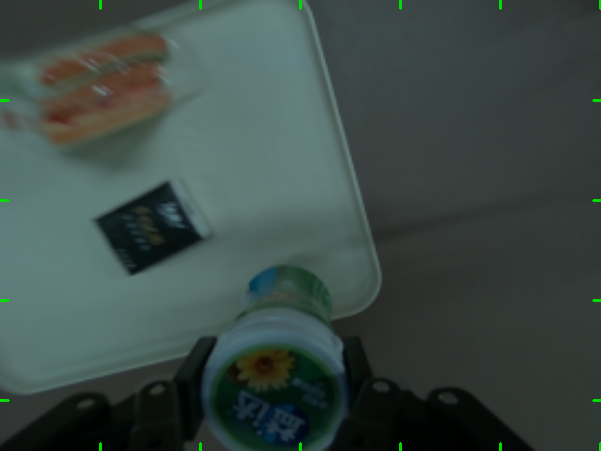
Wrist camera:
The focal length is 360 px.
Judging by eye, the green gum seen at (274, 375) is 0.123 m from the camera.
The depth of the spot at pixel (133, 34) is 0.250 m.
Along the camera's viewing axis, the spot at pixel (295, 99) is 0.283 m out.
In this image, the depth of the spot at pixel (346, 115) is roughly 0.285 m.
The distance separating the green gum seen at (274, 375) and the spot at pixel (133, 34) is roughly 0.249 m.
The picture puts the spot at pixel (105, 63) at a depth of 0.219 m.
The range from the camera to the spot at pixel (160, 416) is 0.091 m.
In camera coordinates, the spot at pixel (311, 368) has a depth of 0.123 m.
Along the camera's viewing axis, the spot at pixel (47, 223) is 0.315 m out.
